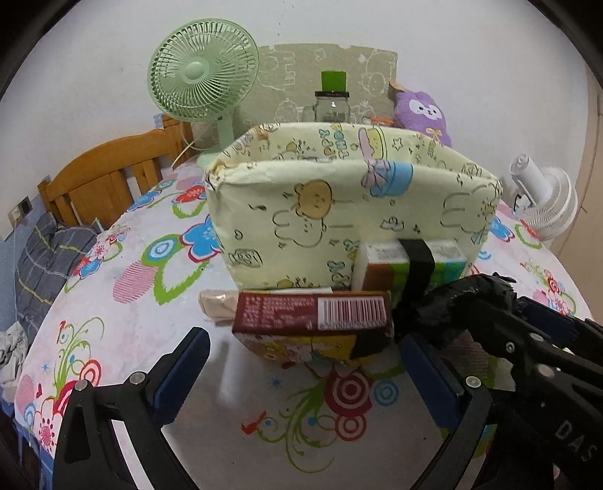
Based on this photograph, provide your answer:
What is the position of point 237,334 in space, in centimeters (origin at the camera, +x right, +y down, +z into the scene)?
(-3.0, 3.2, 9.9)

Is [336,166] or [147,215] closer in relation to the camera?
[336,166]

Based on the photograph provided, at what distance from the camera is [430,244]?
13.0cm

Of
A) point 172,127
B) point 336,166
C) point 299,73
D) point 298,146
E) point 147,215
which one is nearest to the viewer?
point 336,166

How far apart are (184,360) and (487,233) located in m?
0.207

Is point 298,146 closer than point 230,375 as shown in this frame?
No

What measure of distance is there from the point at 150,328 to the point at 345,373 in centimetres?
14.9

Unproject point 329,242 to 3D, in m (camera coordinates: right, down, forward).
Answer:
(0.016, -0.013, 0.140)

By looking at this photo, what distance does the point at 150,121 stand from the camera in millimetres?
479

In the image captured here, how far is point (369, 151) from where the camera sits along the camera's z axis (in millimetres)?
233

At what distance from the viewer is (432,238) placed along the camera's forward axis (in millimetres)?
138

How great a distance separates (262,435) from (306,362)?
5.3 centimetres

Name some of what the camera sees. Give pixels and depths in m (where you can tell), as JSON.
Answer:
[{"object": "storage box", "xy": [339, 211], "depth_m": 0.126}, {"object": "green tissue pack", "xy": [415, 264], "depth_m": 0.121}, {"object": "brown barcode carton", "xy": [313, 313], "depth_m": 0.099}, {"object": "bag", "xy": [460, 302], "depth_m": 0.100}, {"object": "beige packet", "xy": [219, 305], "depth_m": 0.144}, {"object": "wooden chair", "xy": [109, 185]}]

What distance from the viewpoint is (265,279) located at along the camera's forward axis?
16.0 cm

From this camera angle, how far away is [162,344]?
14.0 centimetres

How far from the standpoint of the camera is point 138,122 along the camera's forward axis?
18.54 inches

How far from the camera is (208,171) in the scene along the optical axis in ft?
0.352

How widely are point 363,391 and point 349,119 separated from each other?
48.4 centimetres
